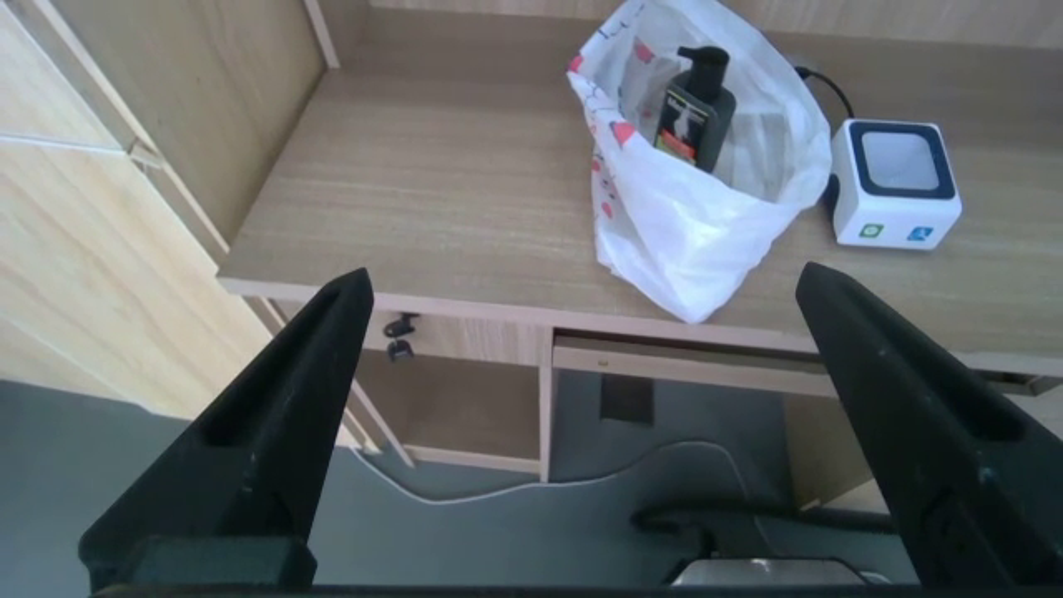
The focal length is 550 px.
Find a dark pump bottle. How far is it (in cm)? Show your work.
Pixel: (700, 100)
Edge pixels: (666, 96), (732, 115)
Span in pixels = √((732 - 666)² + (115 - 96)²) = 69 px
Real span ≈ 6.4 cm
Distance from the camera = focal length × real span / span in pixels = 550 × 6.4 / 69 = 51.0 cm
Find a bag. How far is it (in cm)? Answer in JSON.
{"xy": [688, 223], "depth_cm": 42.9}
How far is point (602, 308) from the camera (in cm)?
49.8
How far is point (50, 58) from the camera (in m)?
0.383
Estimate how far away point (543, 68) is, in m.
0.697
